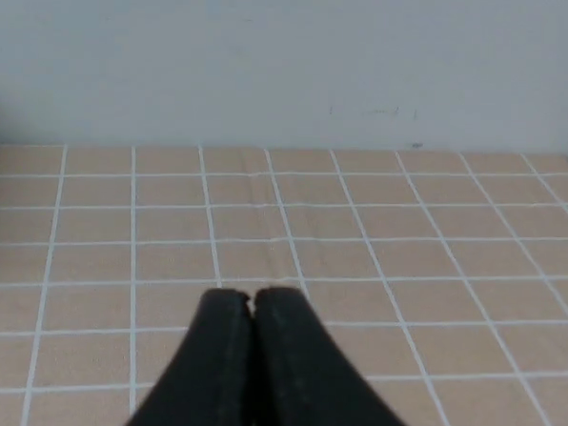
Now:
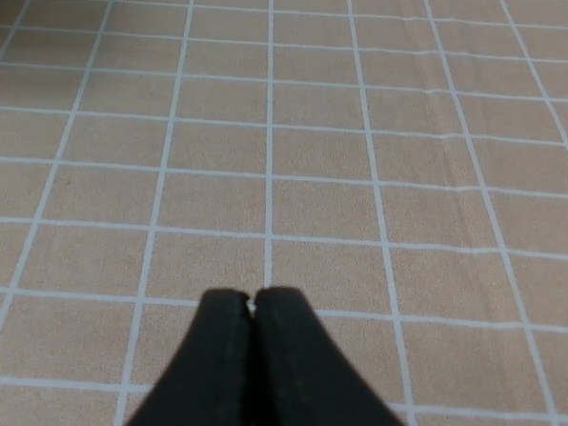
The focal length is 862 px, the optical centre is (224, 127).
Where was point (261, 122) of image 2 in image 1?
[124, 327]
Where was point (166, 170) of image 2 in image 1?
[32, 389]
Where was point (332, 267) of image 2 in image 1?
out of view
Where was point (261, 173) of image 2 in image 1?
[125, 383]
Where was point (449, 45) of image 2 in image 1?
[296, 230]
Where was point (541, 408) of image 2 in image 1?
out of view
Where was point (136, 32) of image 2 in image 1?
[3, 241]
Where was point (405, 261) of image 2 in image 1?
out of view
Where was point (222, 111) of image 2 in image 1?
[87, 320]
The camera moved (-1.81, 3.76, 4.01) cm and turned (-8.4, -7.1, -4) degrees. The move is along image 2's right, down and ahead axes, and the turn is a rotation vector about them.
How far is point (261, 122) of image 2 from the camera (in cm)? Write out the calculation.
Same point in image 1: (124, 327)
Lens distortion: small
Corrected for the turn = (124, 327) rotated by (8.4, 7.1, 4) degrees = (223, 193)
Shift in y = 193 − 122 = 71 px
Pixels from centre = 193 − 127 = 66 px
Depth = (focal length × move down − pixels from centre × move ahead) / shift = (862 × 3.76 − 66 × 4.01) / 71 = (3241.12 − 264.66) / 71 = 2976.46 / 71 = 41.9 cm
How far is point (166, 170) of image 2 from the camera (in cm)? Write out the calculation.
Same point in image 1: (32, 389)
Lens distortion: small
Corrected for the turn = (32, 389) rotated by (8.4, 7.1, 4) degrees = (133, 243)
Shift in y = 243 − 170 = 73 px
Pixels from centre = 243 − 127 = 116 px
Depth = (focal length × move down − pixels from centre × move ahead) / shift = (862 × 3.76 − 116 × 4.01) / 73 = (3241.12 − 465.16) / 73 = 2775.96 / 73 = 38.0 cm
